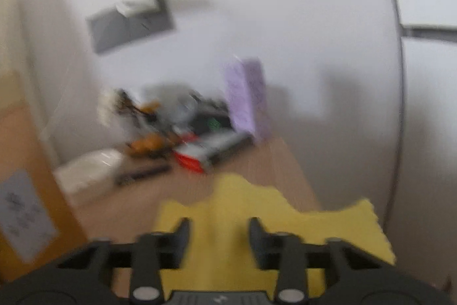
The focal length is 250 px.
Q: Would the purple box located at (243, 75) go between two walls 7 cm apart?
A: yes
